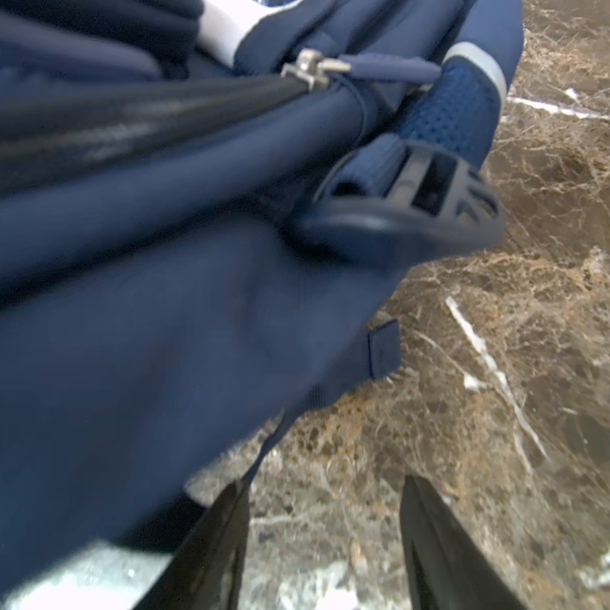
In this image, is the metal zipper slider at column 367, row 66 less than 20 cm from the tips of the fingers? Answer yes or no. yes
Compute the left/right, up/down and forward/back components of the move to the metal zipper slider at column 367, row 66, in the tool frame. right by 0.9 cm; up by 9.9 cm; forward by 3.6 cm
